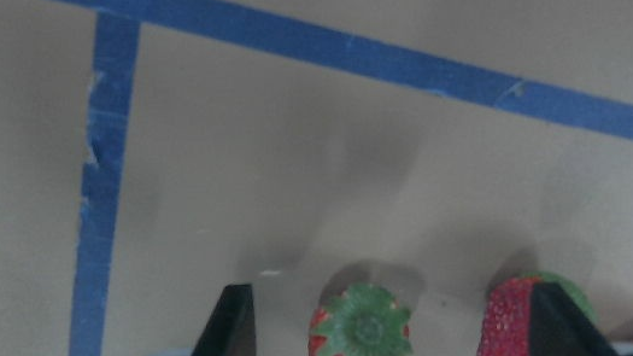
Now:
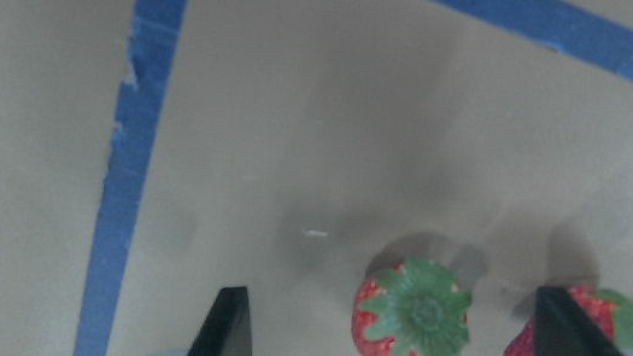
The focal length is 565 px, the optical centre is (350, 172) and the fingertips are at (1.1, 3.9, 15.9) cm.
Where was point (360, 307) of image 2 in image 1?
[312, 332]
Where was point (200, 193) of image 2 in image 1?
[162, 250]
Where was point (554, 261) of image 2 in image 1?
[481, 270]
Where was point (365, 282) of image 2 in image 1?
[317, 310]
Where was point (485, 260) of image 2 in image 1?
[421, 277]
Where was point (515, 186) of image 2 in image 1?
[433, 211]
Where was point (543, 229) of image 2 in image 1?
[465, 245]
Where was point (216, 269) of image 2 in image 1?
[184, 316]
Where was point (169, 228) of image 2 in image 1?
[139, 284]
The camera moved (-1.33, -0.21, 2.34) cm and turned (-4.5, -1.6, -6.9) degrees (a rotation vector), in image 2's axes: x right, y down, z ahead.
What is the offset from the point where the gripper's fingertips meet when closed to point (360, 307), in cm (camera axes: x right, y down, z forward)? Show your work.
In image 1: (312, 332)
Lens distortion: small
Corrected for the turn = (312, 332) rotated by (4.5, 1.6, 6.9) degrees = (312, 280)
Shift in x = 312 − 360 = -48 px
Pixels from centre = 312 − 350 = -38 px
Depth = (focal length × move right − pixels from centre × move ahead) / shift = (565 × (-1.33) − (-38) × 2.34) / (-48) = (-751.45 − (-88.92)) / (-48) = -662.53 / (-48) = 13.8 cm
Right of the camera = (x − centre x) × depth / focal length = (360 − 350) × 13.8 / 565 = 0.2 cm
Down from the camera = (y − centre y) × depth / focal length = (307 − 172) × 13.8 / 565 = 3.3 cm
From the fingertips = (right, down, depth) − fingertips = (0.2, 3.3, 13.8) − (1.1, 3.9, 15.9) = (-0.9, -0.6, -2.1) cm
Between the fingers? yes
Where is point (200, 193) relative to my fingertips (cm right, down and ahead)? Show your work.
In image 1: (162, 250)
Lens distortion: small
Corrected for the turn = (162, 250) rotated by (4.5, 1.6, 6.9) degrees = (175, 183)
Shift in x = 175 − 200 = -25 px
Pixels from centre = 175 − 350 = -175 px
Depth = (focal length × move right − pixels from centre × move ahead) / shift = (565 × (-1.33) − (-175) × 2.34) / (-25) = (-751.45 − (-409.5)) / (-25) = -341.95 / (-25) = 13.7 cm
Right of the camera = (x − centre x) × depth / focal length = (200 − 350) × 13.7 / 565 = -3.6 cm
Down from the camera = (y − centre y) × depth / focal length = (193 − 172) × 13.7 / 565 = 0.5 cm
From the fingertips = (right, down, depth) − fingertips = (-3.6, 0.5, 13.7) − (1.1, 3.9, 15.9) = (-4.7, -3.4, -2.2) cm
Between the fingers? no
